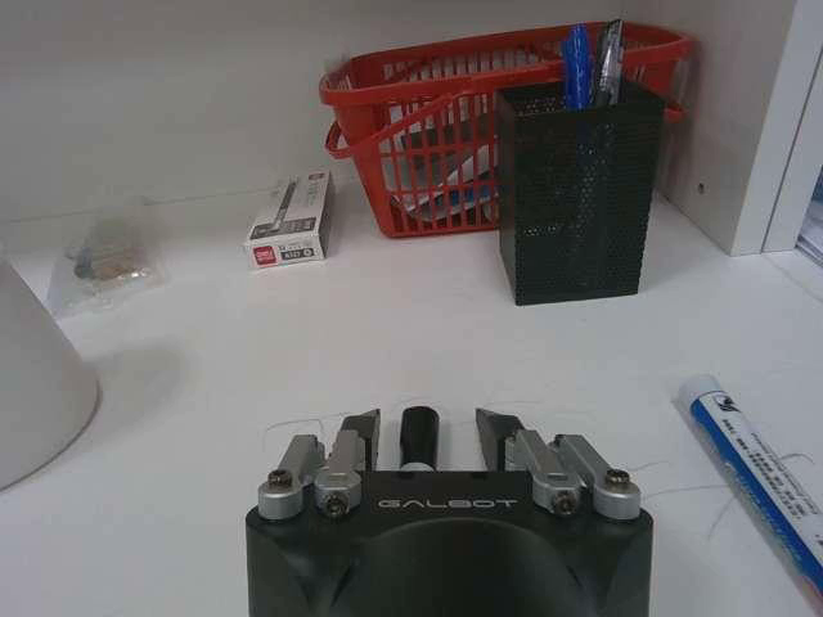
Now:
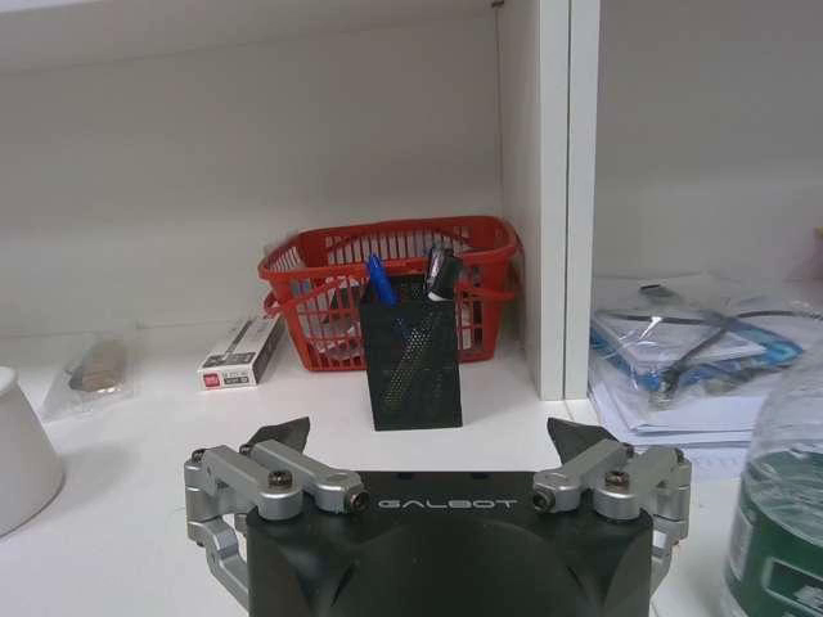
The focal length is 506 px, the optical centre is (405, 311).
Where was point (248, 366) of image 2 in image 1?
[313, 234]
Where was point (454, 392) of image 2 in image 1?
[633, 246]
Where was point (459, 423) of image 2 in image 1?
[634, 289]
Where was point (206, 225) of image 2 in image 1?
[220, 56]
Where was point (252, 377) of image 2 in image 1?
[319, 248]
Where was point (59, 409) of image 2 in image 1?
[70, 303]
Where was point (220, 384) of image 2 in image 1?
[277, 261]
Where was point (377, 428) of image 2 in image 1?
[520, 302]
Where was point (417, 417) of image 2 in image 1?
[576, 284]
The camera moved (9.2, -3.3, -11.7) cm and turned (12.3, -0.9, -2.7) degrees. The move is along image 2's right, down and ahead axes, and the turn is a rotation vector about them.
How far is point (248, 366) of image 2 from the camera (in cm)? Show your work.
In image 1: (313, 234)
Lens distortion: small
Corrected for the turn = (313, 234) rotated by (-12.3, 0.9, 2.7) degrees = (323, 339)
Disparity in x = 323 - 248 = 75 px
Pixels from centre = 323 - 405 = -82 px
Depth = (focal length * move right - pixels from centre * move ahead) / disparity = (506 * 9.2 - (-82) * (-11.7)) / 75 = (4655.2 - 959.4) / 75 = 3695.8 / 75 = 49.3 cm
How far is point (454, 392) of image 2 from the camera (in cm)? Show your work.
In image 1: (633, 246)
Lens distortion: small
Corrected for the turn = (633, 246) rotated by (-12.3, 0.9, 2.7) degrees = (642, 366)
Disparity in x = 642 - 454 = 188 px
Pixels from centre = 642 - 405 = 237 px
Depth = (focal length * move right - pixels from centre * move ahead) / disparity = (506 * 9.2 - 237 * (-11.7)) / 188 = (4655.2 - (-2772.9)) / 188 = 7428.1 / 188 = 39.5 cm
